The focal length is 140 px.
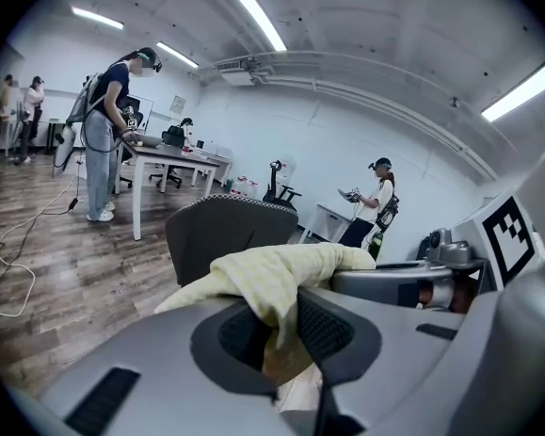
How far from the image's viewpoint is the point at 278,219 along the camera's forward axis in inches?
15.70

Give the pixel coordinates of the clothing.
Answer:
(271, 283)

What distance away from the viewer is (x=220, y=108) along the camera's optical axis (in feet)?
11.316

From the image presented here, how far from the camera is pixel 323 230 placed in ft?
8.575

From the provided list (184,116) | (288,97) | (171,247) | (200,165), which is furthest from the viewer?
(184,116)

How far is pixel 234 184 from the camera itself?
108.97 inches

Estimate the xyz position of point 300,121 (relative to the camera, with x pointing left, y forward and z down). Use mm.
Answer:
(-561, 2578, -1995)

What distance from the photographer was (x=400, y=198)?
1946mm

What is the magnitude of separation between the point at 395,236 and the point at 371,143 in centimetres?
176.3

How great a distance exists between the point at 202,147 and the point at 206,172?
1.227m

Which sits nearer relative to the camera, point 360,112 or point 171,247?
point 171,247

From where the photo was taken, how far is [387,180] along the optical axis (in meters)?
1.231

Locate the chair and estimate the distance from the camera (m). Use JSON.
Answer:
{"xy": [227, 235], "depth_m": 0.362}

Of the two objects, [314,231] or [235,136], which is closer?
[314,231]

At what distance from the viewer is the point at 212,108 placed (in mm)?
3588

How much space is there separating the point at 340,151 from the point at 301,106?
51.90 inches

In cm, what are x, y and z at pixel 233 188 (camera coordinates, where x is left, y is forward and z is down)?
(77.6, 278.3, -58.5)

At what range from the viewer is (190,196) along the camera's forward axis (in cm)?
222.3

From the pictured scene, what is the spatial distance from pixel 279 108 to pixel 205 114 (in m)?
2.581
